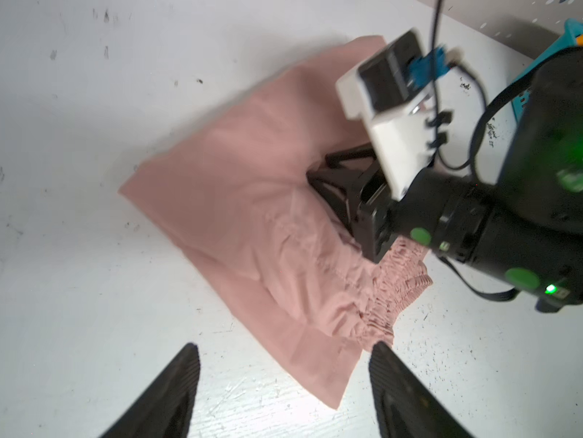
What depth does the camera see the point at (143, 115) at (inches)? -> About 8.9 inches.
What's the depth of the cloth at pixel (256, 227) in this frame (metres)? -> About 0.228 metres.
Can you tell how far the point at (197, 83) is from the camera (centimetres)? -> About 25.2 centimetres.
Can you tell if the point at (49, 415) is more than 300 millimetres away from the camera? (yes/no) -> No.
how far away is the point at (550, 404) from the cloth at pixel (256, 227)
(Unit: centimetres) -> About 49.9 centimetres.
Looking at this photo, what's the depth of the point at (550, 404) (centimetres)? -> About 37.7 centimetres.
